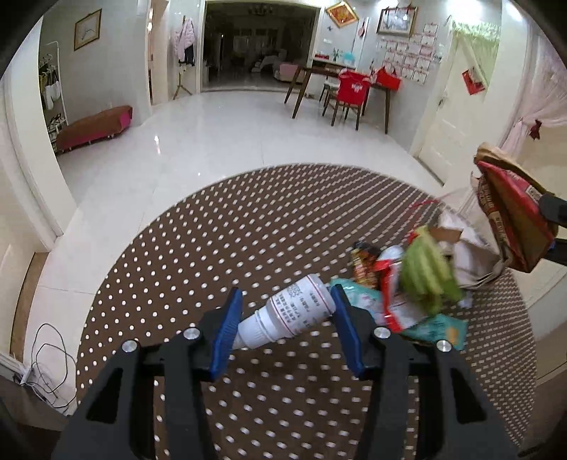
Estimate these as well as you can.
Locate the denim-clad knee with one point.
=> can't see any denim-clad knee
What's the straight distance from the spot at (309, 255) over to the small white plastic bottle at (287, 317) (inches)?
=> 3.7
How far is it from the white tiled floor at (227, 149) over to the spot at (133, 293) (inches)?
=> 72.2
